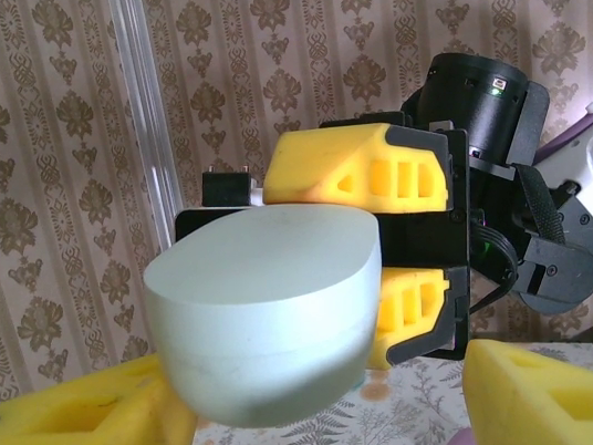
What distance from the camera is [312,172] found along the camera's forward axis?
0.354ft

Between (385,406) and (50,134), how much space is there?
595mm

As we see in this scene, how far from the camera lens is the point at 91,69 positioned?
2.295 feet

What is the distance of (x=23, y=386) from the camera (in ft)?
1.878

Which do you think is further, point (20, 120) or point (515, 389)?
point (20, 120)

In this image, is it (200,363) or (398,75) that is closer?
(200,363)

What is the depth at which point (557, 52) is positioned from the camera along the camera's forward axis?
23.14 inches

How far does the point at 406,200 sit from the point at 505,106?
14.2 centimetres

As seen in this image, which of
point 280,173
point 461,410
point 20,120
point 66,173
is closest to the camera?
point 280,173

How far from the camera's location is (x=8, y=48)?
573mm

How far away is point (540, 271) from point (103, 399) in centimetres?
23.1

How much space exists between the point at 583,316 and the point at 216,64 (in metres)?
0.737

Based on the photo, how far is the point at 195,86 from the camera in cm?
77.0

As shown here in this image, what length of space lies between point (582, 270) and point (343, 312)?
0.737ft

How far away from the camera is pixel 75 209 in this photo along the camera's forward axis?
66.1 centimetres

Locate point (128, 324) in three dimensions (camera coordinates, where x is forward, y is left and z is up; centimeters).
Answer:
(75.2, 28.3, -17.3)

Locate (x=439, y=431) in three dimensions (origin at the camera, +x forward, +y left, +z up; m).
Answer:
(0.502, -0.169, -0.245)

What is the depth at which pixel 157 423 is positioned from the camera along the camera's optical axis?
7.0cm

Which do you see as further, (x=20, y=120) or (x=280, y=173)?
(x=20, y=120)

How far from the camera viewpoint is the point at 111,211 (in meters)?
0.727

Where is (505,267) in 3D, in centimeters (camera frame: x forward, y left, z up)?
(22.9, -11.4, -2.4)

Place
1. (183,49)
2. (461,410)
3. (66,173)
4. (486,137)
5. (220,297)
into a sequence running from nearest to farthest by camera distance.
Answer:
(220,297) < (486,137) < (461,410) < (66,173) < (183,49)

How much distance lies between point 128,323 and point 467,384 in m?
0.753
